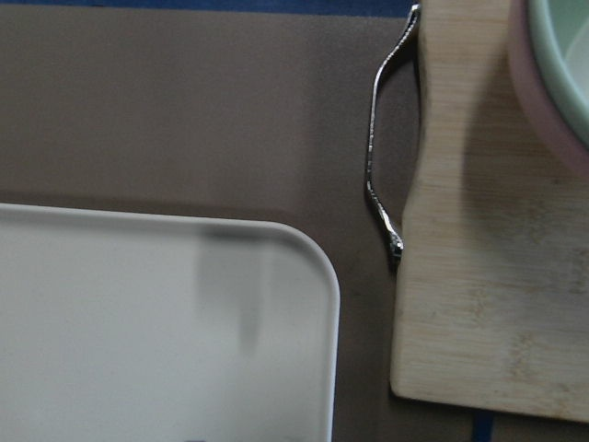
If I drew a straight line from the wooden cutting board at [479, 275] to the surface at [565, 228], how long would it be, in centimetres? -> approx 4 centimetres
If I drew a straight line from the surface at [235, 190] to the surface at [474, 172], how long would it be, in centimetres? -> approx 11 centimetres
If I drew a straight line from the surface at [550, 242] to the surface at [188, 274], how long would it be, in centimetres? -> approx 17 centimetres
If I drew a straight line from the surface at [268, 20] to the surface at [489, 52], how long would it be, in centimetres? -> approx 10 centimetres
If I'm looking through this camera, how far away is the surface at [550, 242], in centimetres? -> Its depth is about 18 centimetres.
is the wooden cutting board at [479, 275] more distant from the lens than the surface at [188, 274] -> No
